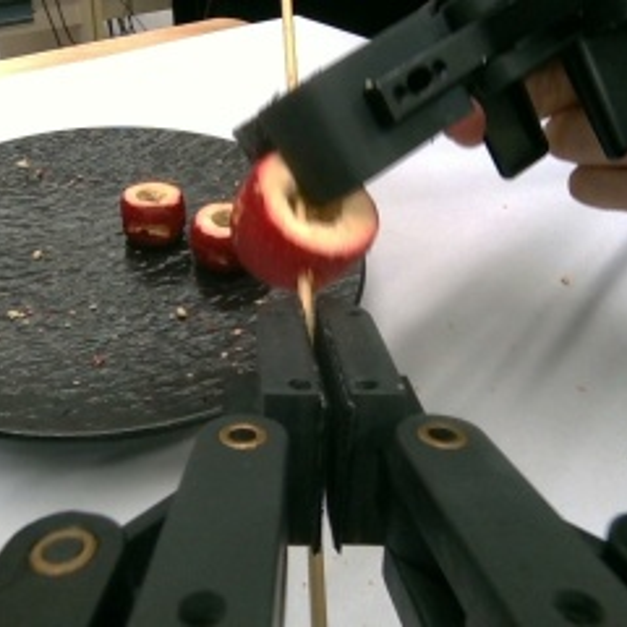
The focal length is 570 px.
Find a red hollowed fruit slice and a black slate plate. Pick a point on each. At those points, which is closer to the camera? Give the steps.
Red hollowed fruit slice: pixel (152, 202), depth ≈ 25.1 cm
Black slate plate: pixel (3, 320), depth ≈ 20.9 cm
Compare the depths: 20.9 < 25.1
Closer: black slate plate
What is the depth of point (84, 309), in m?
0.219
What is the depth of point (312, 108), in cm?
11.6
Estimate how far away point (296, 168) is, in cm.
11.5
